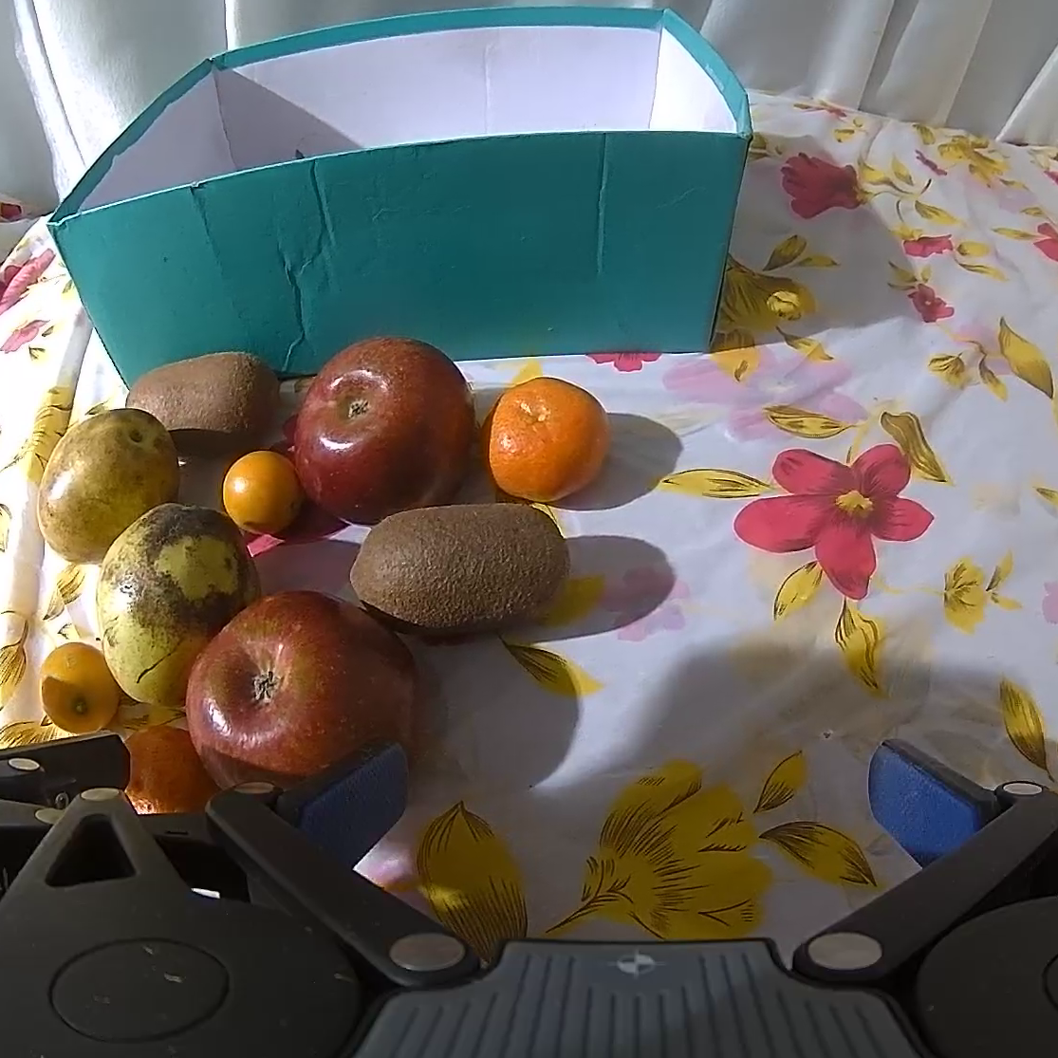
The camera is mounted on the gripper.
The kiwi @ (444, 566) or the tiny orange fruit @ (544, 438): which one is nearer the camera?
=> the kiwi
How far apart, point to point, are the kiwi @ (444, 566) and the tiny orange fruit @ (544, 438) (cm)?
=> 6.2 cm
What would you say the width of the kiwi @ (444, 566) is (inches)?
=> 1.5 in
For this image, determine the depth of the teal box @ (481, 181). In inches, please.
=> 8.6 in
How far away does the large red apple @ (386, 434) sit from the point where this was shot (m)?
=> 0.219 m
